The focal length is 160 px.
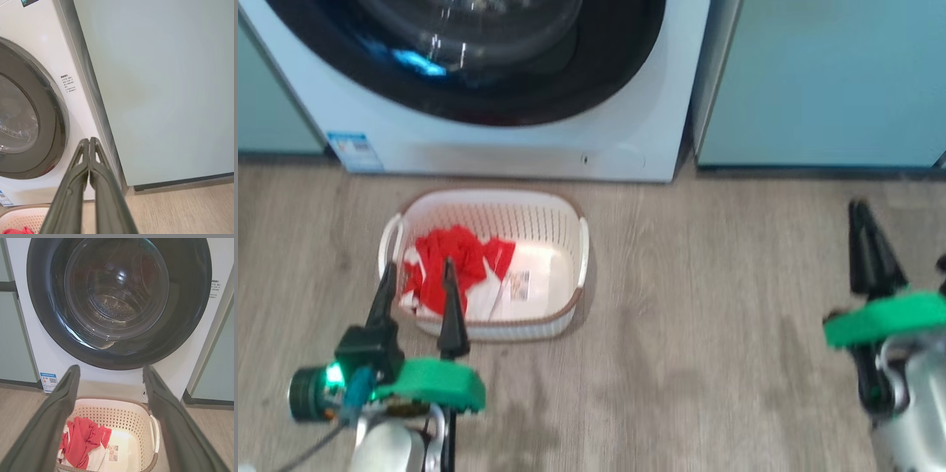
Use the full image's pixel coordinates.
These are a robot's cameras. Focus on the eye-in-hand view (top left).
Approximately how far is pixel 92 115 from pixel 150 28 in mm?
256

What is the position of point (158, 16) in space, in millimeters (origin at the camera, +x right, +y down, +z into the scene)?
(90, -217, 360)

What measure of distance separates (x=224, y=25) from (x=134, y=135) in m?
0.34

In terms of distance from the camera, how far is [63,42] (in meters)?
0.36

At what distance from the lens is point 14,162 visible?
504 millimetres

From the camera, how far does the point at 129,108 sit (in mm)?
456

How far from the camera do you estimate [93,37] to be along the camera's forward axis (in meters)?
0.36

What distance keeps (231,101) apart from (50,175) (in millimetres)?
620

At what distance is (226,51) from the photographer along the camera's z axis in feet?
1.33

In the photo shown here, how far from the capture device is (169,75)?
0.42 meters

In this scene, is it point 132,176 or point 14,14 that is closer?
point 14,14

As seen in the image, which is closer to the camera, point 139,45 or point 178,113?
point 139,45

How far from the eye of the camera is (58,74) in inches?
15.48

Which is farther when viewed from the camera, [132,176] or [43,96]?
[132,176]

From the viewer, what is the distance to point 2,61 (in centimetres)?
34.4

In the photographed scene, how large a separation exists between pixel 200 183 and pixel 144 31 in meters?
0.60

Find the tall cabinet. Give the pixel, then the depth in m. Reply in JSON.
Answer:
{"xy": [173, 90], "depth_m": 0.441}

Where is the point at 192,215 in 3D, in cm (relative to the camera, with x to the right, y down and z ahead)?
(24.9, 32.6, 56.5)
